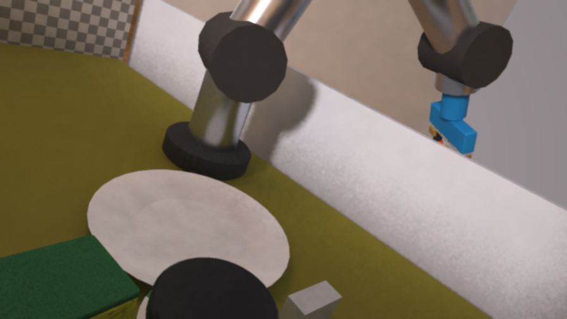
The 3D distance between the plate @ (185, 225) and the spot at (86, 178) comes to 13.4 centimeters.
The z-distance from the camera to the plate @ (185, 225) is 42.8 centimeters.
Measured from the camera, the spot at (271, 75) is 51.9 centimeters away.
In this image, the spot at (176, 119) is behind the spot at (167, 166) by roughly 17.8 centimeters.
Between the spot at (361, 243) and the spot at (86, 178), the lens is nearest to the spot at (86, 178).
